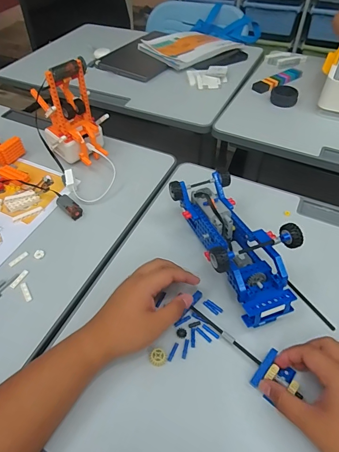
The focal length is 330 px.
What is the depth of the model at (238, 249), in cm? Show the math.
Opposite edges: (212, 172), (292, 310)
True span ≈ 21.5 cm
Span in pixels = sqrt((292 - 212)^2 + (310 - 172)^2) = 160 px
Distance from the camera = focal length * true span / span in pixels = 330 * 21.5 / 160 = 44.3 cm
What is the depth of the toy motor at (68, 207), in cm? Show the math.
Opposite edges: (58, 196), (81, 216)
True span ≈ 5.3 cm
Span in pixels = sqrt((81 - 58)^2 + (216 - 196)^2) = 30 px
Distance from the camera = focal length * true span / span in pixels = 330 * 5.3 / 30 = 58.3 cm
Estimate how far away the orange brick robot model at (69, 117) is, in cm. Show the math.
Opposite edges: (53, 67), (89, 165)
True span ≈ 19.5 cm
Span in pixels = sqrt((89 - 53)^2 + (165 - 67)^2) = 104 px
Distance from the camera = focal length * true span / span in pixels = 330 * 19.5 / 104 = 61.9 cm
